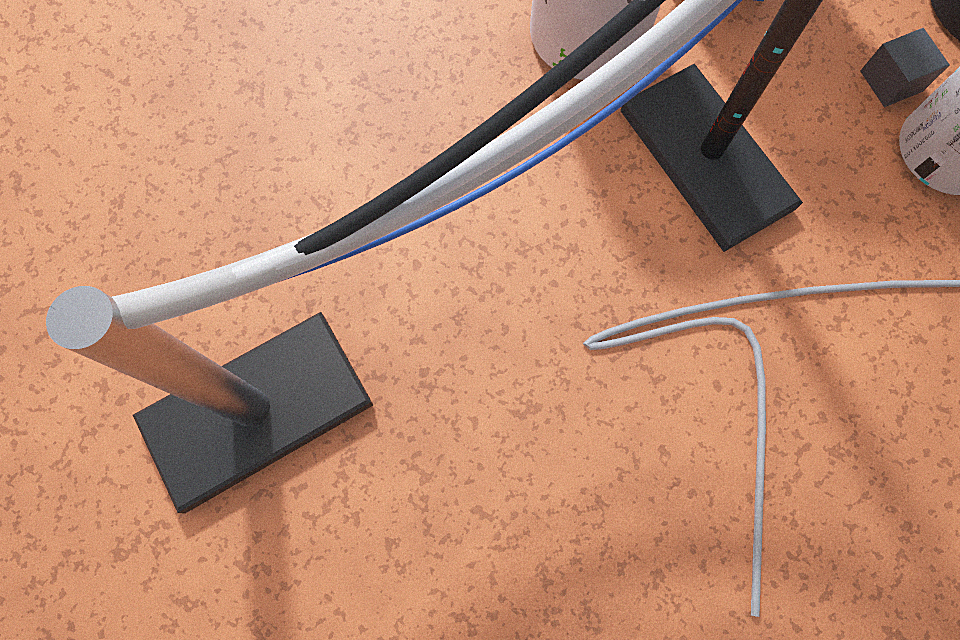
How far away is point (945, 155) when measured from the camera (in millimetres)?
427

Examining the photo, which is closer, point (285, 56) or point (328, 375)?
point (328, 375)

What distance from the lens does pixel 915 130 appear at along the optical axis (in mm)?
444

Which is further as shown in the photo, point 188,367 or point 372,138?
point 372,138

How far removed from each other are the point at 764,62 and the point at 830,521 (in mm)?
249

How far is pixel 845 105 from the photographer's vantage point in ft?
1.561

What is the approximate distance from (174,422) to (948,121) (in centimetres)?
46.9

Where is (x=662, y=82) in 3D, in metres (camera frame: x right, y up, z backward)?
(0.116, 0.151, -0.463)

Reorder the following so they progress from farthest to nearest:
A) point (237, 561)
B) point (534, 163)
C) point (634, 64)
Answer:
point (237, 561), point (534, 163), point (634, 64)

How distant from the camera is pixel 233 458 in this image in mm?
398

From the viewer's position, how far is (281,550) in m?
0.399

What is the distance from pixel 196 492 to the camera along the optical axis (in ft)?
1.290

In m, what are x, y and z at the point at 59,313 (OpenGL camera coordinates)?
(-0.134, 0.002, -0.232)

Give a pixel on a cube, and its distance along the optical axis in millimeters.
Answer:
(904, 67), 449 millimeters

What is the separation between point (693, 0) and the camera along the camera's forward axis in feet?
0.886

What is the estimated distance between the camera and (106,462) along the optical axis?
0.412 m

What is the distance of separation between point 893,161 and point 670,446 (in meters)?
0.238

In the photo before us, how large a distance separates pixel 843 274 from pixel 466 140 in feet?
0.946
